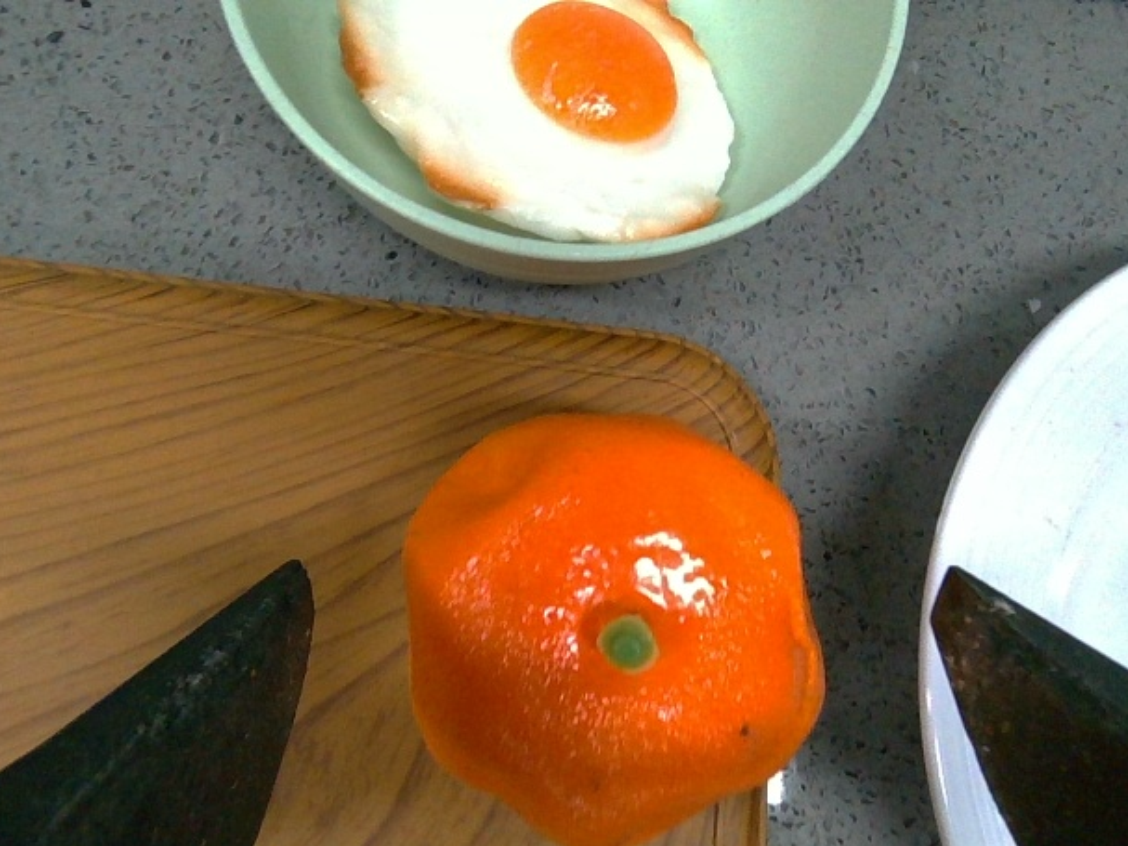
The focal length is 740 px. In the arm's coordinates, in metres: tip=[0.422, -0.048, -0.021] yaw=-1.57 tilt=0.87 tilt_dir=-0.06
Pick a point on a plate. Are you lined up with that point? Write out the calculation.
Plate: at (1041, 515)
Where the gripper would land if lowered straight down: (619, 593)
Gap right in the image ≈ 0.100 m
Gap up in the image ≈ 0.026 m
Image right, in the arm's axes = (cos(yaw), sin(yaw)) = (cos(-1.57), sin(-1.57)) = (0.001, -1.000)
Image up, in the arm's axes = (-sin(yaw), cos(yaw)) = (1.000, 0.001)
Move = gap right × image right + gap up × image up = 0.100 × (0.001, -1.000) + 0.026 × (1.000, 0.001) = (0.026, -0.100) m
New position = tip + move = (0.422, -0.048) + (0.026, -0.100) = (0.448, -0.148) m
Distance to move = √(0.026² + (-0.100)²) = 0.103 m
Lined up (within 0.02 m)? 0.103 ≥ 0.02, so no
